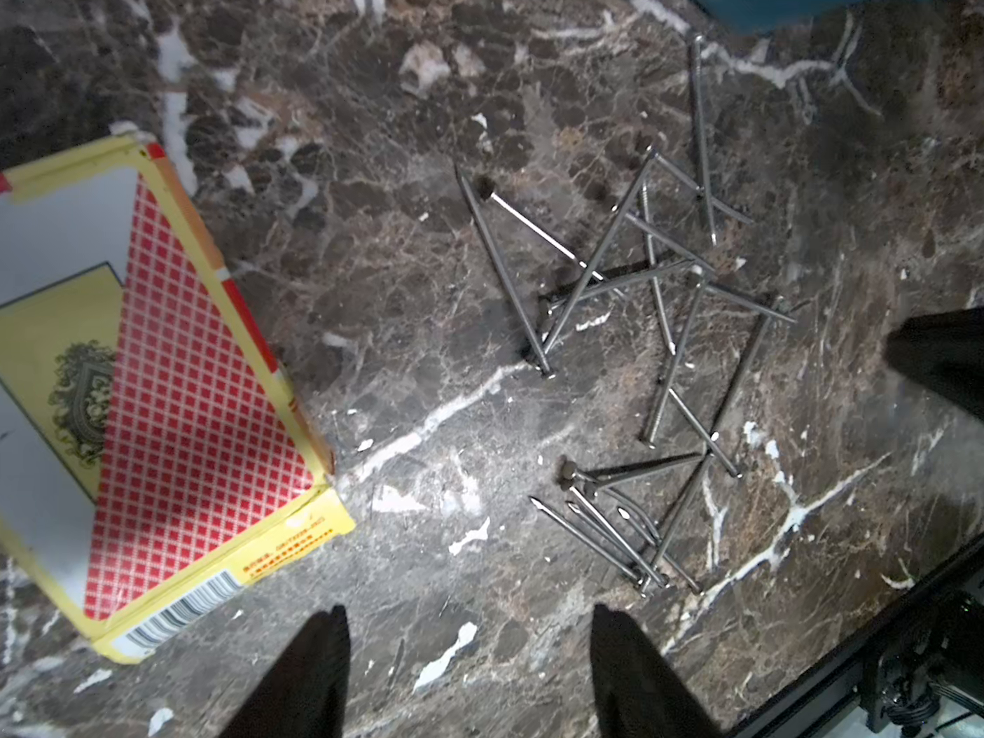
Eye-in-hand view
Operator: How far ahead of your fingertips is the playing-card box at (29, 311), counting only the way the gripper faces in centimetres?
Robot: 3.0 centimetres.
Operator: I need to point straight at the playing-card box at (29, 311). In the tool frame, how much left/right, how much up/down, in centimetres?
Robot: Left by 9.3 centimetres, up by 5.3 centimetres.
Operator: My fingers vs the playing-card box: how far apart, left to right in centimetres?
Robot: Left by 9.3 centimetres.
